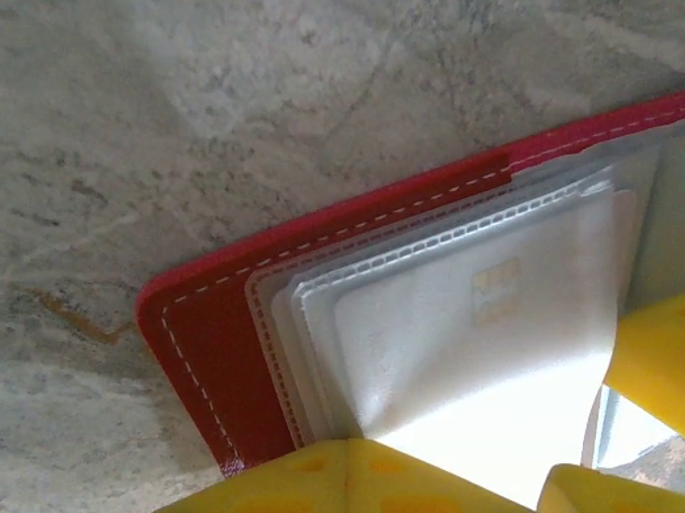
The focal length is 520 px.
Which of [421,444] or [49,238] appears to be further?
[421,444]

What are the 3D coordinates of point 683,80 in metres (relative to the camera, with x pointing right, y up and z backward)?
(0.056, 0.029, -0.086)

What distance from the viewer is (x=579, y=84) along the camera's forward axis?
0.258 ft

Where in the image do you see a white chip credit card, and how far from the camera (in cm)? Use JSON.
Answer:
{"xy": [476, 321], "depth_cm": 8.8}

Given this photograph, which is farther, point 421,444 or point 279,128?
point 421,444

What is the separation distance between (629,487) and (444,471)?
25 mm

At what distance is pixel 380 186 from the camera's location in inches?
2.96

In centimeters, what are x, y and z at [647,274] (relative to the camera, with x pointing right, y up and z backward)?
(6.1, -0.4, -10.2)

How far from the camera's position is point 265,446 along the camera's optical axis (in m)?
0.088

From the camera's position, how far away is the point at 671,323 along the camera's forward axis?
0.095 m

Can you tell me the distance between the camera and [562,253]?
8.8 cm

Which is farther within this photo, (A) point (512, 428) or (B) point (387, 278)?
(A) point (512, 428)

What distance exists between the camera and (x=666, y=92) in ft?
0.281

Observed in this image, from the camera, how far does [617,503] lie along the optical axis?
0.065 meters

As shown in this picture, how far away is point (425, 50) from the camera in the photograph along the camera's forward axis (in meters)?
0.067

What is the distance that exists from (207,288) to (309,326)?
0.053 feet

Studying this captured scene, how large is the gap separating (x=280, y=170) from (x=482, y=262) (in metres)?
0.036

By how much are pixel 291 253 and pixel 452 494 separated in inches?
1.58
